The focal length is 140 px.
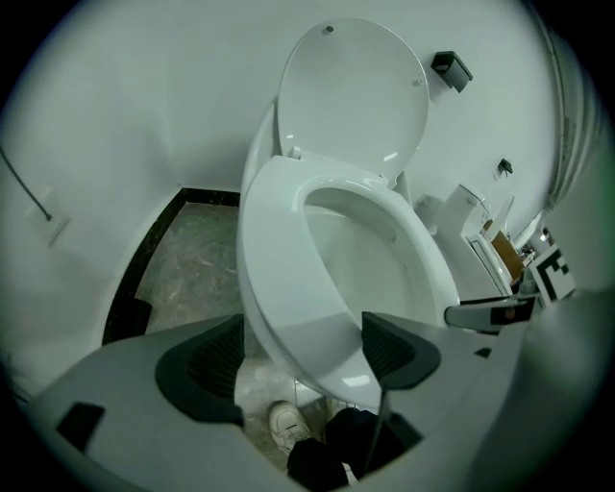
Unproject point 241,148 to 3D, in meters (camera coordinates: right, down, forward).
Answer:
(-0.290, -0.429, 0.545)

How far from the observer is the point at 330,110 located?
9.56 inches

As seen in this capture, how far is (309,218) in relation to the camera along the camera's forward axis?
0.35 meters

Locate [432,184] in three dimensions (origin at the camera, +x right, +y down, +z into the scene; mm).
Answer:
(856, -409, 752)

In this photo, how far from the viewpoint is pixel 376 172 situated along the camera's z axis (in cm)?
34.1

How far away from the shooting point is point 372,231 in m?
0.37

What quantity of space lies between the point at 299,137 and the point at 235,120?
0.43 m

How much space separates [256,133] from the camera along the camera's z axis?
0.23 m

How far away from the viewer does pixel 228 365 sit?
77mm

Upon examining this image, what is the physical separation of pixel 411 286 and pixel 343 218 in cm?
23.3

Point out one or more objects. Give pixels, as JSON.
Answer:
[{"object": "lid", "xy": [355, 86]}]

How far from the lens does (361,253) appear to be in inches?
15.23

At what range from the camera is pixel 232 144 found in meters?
0.52

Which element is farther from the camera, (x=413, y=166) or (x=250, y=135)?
(x=413, y=166)

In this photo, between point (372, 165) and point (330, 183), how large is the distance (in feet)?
0.55

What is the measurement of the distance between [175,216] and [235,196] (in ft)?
1.12

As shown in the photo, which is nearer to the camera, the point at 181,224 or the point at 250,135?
the point at 250,135

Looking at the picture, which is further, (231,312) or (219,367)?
(231,312)
